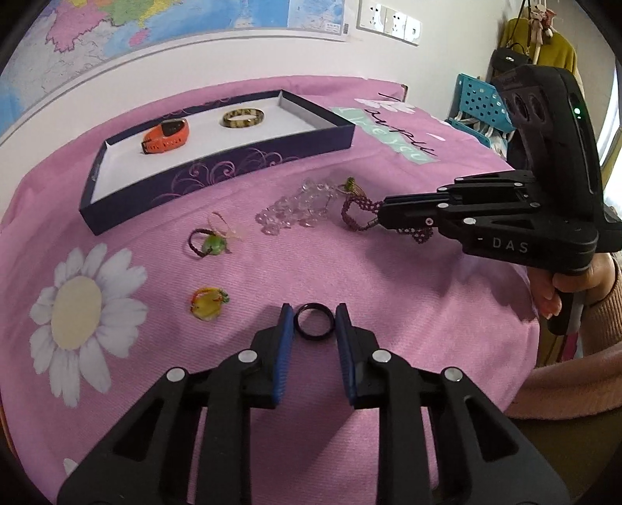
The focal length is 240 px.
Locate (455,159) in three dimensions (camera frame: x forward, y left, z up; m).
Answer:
(0.301, -0.219, 0.141)

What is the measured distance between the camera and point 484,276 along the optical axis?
6.26 inches

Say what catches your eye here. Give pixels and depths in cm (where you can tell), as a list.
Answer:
- yellow ring (208, 303)
- dark purple beaded bracelet (356, 212)
- black ring (314, 323)
- orange watch band (165, 136)
- clear crystal bracelet (299, 208)
- dark purple box (272, 155): 22.0 cm

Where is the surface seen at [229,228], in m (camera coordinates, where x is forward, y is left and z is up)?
(0.170, 0.062, 0.016)

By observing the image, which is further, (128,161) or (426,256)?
(128,161)

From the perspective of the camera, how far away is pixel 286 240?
168mm

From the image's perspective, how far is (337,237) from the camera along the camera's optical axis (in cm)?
17.3

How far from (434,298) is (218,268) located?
0.145m

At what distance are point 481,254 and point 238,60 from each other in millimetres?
480

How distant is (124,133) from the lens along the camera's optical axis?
0.235 metres

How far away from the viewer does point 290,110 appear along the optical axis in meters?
0.338

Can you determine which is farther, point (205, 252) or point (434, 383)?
point (205, 252)

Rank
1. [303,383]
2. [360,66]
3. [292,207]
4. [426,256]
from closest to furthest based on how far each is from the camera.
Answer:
[303,383] < [426,256] < [292,207] < [360,66]

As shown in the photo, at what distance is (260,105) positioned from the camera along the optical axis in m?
0.337

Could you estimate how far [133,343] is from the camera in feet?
0.342

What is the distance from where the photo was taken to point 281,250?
0.530ft

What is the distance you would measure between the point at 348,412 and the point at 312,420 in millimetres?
18

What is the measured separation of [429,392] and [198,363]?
4.29 inches
